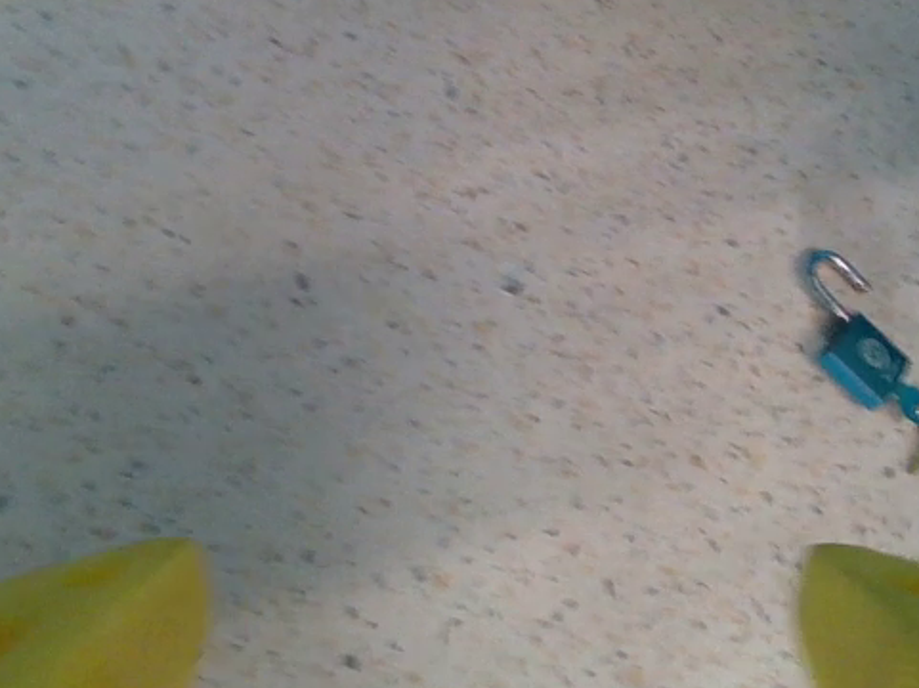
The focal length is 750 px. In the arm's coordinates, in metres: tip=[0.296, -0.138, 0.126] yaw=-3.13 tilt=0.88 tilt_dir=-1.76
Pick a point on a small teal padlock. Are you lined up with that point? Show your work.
Small teal padlock: pixel (860, 356)
Going straight down, the gripper lands at: (399, 592)
Gap right in the image ≈ 0.145 m
Gap up in the image ≈ 0.073 m
Image right, in the arm's axes = (cos(yaw), sin(yaw)) = (cos(-3.13), sin(-3.13)) = (-1.000, -0.012)
Image up, in the arm's axes = (-sin(yaw), cos(yaw)) = (0.012, -1.000)
Move = gap right × image right + gap up × image up = 0.145 × (-1.000, -0.012) + 0.073 × (0.012, -1.000) = (-0.144, -0.075) m
Target = tip + move = (0.296, -0.138) + (-0.144, -0.075) = (0.152, -0.213) m
Length of the move = √((-0.144)² + (-0.075)²) = 0.162 m
Lined up (within 0.02 m)? 0.162 ≥ 0.02, so no
